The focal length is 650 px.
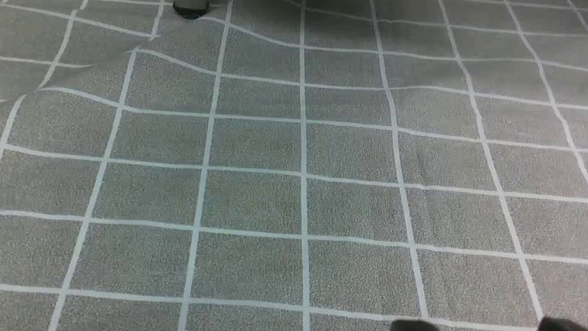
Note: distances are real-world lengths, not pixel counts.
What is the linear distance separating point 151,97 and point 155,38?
0.05 metres

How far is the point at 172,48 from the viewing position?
14.59 inches

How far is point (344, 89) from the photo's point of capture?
0.37 meters

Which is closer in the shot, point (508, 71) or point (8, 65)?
point (8, 65)

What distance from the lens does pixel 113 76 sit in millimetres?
344

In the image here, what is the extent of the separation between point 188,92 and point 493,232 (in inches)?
6.65

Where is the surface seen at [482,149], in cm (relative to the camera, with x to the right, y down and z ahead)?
(9.6, -0.8, 34.5)

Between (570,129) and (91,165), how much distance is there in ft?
0.83

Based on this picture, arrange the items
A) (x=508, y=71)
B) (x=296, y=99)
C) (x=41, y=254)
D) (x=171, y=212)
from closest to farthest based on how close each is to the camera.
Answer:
1. (x=41, y=254)
2. (x=171, y=212)
3. (x=296, y=99)
4. (x=508, y=71)

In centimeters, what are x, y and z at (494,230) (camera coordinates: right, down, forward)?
(9.0, 3.0, 30.1)

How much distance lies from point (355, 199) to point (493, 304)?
7.5cm

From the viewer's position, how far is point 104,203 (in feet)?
0.92

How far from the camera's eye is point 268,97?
35.4 centimetres

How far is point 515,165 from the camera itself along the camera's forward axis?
1.109 ft

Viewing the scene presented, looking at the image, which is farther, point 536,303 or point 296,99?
point 296,99

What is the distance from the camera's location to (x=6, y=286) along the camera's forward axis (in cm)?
24.0

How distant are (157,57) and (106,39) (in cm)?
4.0

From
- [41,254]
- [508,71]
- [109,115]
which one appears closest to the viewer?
[41,254]

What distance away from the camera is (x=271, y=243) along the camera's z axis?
27.6 cm

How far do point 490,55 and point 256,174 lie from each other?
188mm

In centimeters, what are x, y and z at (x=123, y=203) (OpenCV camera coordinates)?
(-7.6, 1.7, 28.2)

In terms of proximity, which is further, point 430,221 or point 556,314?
point 430,221

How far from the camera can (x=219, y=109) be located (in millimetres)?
340
